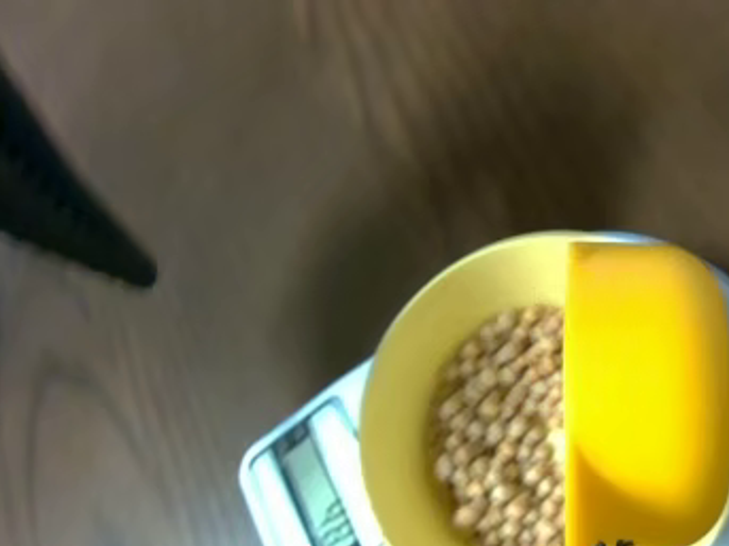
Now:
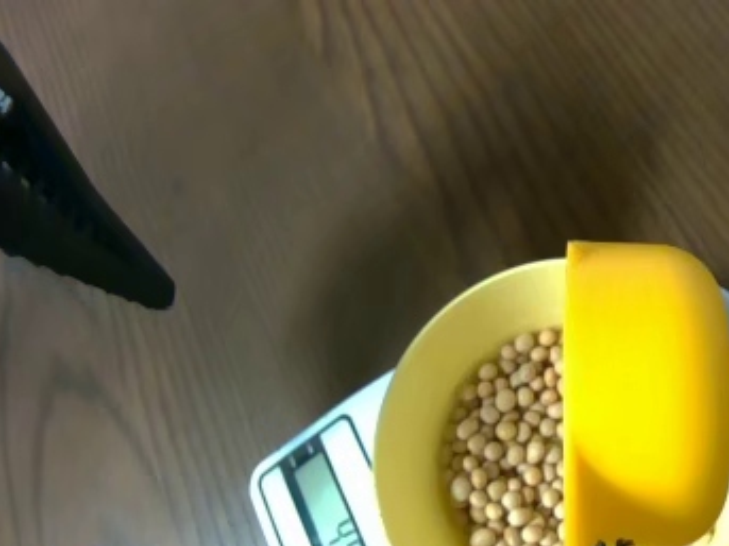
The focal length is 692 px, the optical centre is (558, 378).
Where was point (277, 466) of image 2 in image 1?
[267, 449]
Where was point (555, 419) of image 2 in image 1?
[538, 398]
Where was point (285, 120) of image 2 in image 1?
[273, 107]
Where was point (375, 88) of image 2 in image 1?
[361, 74]
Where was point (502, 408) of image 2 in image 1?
[486, 387]
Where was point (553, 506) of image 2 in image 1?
[537, 483]
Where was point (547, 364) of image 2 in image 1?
[530, 342]
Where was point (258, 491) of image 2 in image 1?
[248, 476]
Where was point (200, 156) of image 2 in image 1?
[189, 144]
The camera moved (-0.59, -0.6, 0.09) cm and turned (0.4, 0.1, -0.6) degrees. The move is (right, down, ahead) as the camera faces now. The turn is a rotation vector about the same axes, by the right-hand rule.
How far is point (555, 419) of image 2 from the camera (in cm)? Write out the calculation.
In image 1: (538, 398)
Lens distortion: small
Corrected for the turn = (538, 398) rotated by (-0.4, -0.1, 0.6) degrees = (537, 403)
Shift in x = 537 - 555 = -18 px
Pixels from centre = 537 - 558 = -21 px
Depth = (focal length * move right - pixels from centre * move ahead) / shift = (692 * (-0.59) - (-21) * 0.09) / (-18) = (-408.28 - (-1.89)) / (-18) = -406.39 / (-18) = 22.6 cm
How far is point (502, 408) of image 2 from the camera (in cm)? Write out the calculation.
In image 1: (486, 387)
Lens distortion: small
Corrected for the turn = (486, 387) rotated by (-0.4, -0.1, 0.6) degrees = (485, 391)
Shift in x = 485 - 502 = -17 px
Pixels from centre = 485 - 558 = -73 px
Depth = (focal length * move right - pixels from centre * move ahead) / shift = (692 * (-0.59) - (-73) * 0.09) / (-17) = (-408.28 - (-6.57)) / (-17) = -401.71 / (-17) = 23.6 cm
